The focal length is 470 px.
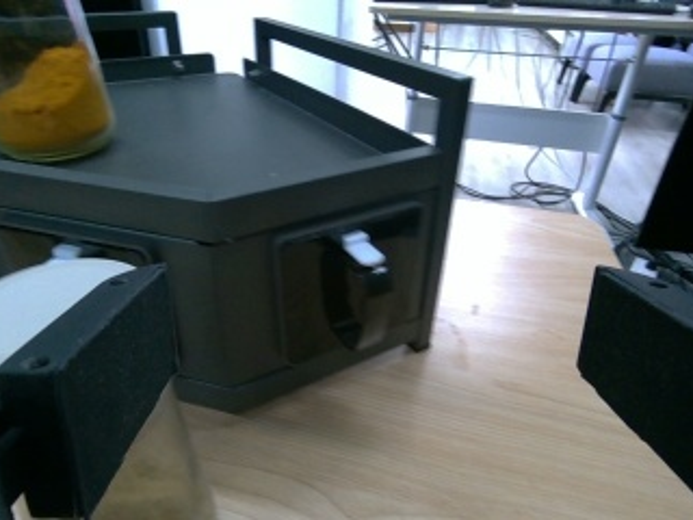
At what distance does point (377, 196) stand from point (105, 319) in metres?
0.140

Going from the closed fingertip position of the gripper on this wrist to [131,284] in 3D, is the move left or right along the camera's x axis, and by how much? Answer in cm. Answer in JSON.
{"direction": "left", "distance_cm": 4.5}

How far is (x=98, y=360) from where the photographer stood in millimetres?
68

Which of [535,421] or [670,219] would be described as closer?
[535,421]

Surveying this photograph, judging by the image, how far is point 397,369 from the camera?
250 mm

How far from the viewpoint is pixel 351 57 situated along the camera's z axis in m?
0.255

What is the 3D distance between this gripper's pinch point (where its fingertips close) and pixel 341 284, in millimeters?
92

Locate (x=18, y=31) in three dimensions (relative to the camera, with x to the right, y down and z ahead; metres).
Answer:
(-0.140, -0.098, 0.197)

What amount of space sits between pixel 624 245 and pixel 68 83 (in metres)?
1.763

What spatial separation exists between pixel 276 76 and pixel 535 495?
0.979ft

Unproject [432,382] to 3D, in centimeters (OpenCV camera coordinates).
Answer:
(4.4, 6.3, 24.2)

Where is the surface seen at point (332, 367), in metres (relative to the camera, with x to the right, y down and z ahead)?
(-0.007, 0.054, 0.236)

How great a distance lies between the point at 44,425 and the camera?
6.0 centimetres

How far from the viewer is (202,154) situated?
235 millimetres

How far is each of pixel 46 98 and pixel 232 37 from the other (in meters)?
1.844

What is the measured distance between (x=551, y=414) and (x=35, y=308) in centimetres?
21.6

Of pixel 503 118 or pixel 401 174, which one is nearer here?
pixel 401 174

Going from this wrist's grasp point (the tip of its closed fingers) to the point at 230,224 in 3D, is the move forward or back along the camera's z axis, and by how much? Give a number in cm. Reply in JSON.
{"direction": "forward", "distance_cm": 5.2}

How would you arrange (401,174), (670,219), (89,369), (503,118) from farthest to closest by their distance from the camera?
(503,118), (670,219), (401,174), (89,369)

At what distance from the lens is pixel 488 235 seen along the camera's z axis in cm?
38.6

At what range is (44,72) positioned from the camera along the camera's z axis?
204 millimetres

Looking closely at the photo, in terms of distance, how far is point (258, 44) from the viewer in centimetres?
35.0

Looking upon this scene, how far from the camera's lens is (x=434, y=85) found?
0.205m

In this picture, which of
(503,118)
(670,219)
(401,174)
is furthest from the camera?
(503,118)

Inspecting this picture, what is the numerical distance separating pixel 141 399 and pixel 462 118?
16.8 cm

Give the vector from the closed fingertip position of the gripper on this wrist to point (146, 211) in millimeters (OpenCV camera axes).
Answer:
(-78, -24, 54)

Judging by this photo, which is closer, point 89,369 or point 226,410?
point 89,369
